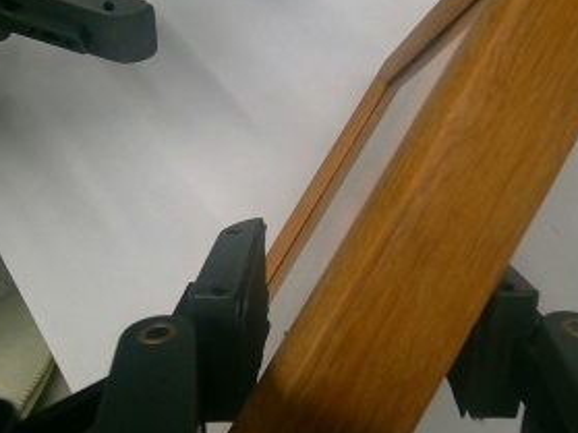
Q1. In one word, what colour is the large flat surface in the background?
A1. White

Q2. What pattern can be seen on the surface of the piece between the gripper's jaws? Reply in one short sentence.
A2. It has fine wood grain lines running along its length.

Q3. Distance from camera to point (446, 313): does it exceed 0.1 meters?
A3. no

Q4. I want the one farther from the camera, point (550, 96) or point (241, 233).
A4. point (241, 233)

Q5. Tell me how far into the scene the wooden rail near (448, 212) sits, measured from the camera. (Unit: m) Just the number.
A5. 0.064

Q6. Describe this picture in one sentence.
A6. A dark gripper holds a brown wooden frame or similar wooden object over a pale, plain surface, with another dark part visible in the top left corner.

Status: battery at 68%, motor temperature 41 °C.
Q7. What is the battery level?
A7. It is at 68%.

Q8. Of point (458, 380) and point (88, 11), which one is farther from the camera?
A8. point (88, 11)

